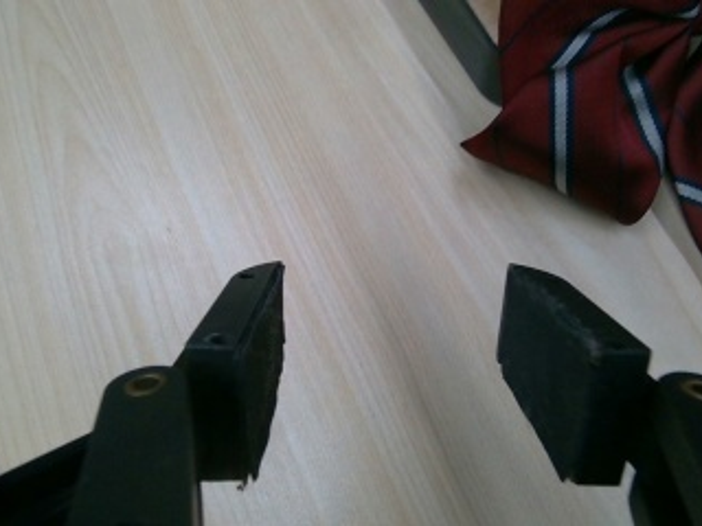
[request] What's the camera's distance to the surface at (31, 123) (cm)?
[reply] The depth is 20.8 centimeters.
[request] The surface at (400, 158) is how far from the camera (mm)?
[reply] It's roughly 187 millimeters from the lens.
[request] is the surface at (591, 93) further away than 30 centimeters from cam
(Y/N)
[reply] N
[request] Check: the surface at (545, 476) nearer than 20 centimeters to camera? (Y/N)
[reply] Y
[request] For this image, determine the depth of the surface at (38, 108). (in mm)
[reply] Looks like 209 millimeters.
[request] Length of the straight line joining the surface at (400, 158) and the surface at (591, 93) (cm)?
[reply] About 6.9 centimeters, straight-line.
